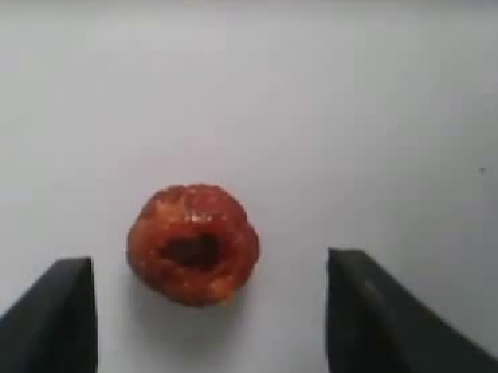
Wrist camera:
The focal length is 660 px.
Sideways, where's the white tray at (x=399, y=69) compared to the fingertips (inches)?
The lateral shift required before the jaws line up with the white tray at (x=399, y=69) is 1.7 inches right.

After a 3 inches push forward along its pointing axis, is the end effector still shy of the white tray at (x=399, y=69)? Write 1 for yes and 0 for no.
0

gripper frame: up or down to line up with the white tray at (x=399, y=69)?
To aim directly at the white tray at (x=399, y=69), the end effector must shift, in its own frame, up.

